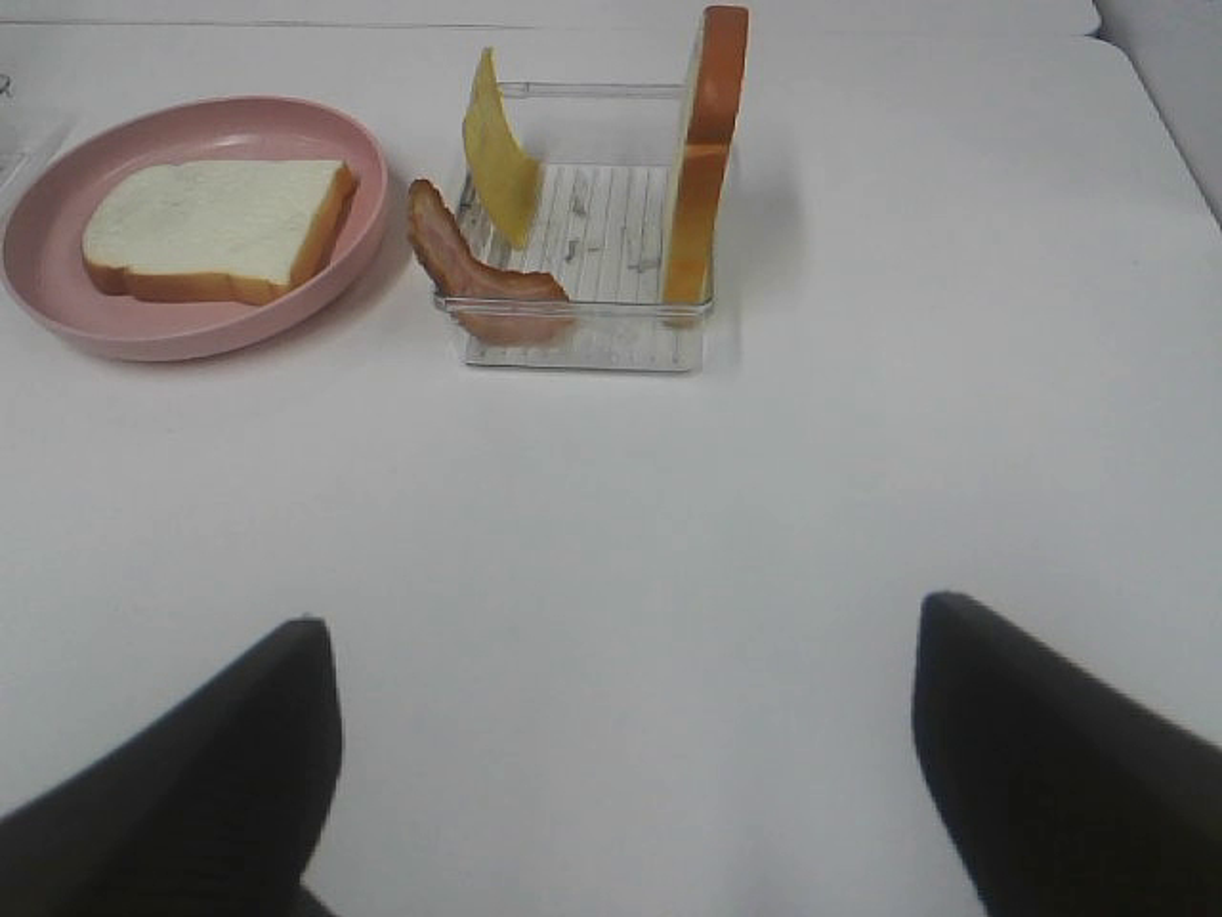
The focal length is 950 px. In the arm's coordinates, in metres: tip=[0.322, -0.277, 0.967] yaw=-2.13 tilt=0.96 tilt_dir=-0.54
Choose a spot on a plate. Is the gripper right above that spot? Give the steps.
Plate: pixel (191, 323)
Going straight down, the gripper lands: below the picture
Offset right in the picture ≈ -0.218 m
Offset up in the picture ≈ 0.285 m
Picture right, in the arm's axes = (cos(yaw), sin(yaw)) = (cos(-2.13), sin(-2.13)) = (-0.531, -0.848)
Picture up, in the arm's axes = (-sin(yaw), cos(yaw)) = (0.848, -0.531)
Move = offset right × picture right + offset up × picture up = -0.218 × (-0.531, -0.848) + 0.285 × (0.848, -0.531) = (0.357, 0.034) m
New position = tip + move = (0.322, -0.277) + (0.357, 0.034) = (0.679, -0.243) m
Length of the move = √(0.357² + 0.034²) = 0.359 m
Lined up (within 0.02 m)? 0.359 ≥ 0.02, so no
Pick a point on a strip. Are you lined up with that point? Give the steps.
Strip: pixel (476, 266)
Going straight down, the gripper lands: below the picture
Offset right in the picture ≈ -0.064 m
Offset up in the picture ≈ 0.278 m
Picture right, in the arm's axes = (cos(yaw), sin(yaw)) = (cos(-2.13), sin(-2.13)) = (-0.531, -0.848)
Picture up, in the arm's axes = (-sin(yaw), cos(yaw)) = (0.848, -0.531)
Move = offset right × picture right + offset up × picture up = -0.064 × (-0.531, -0.848) + 0.278 × (0.848, -0.531) = (0.270, -0.093) m
New position = tip + move = (0.322, -0.277) + (0.270, -0.093) = (0.592, -0.370) m
Length of the move = √(0.270² + (-0.093)²) = 0.286 m
Lined up (within 0.02 m)? 0.286 ≥ 0.02, so no
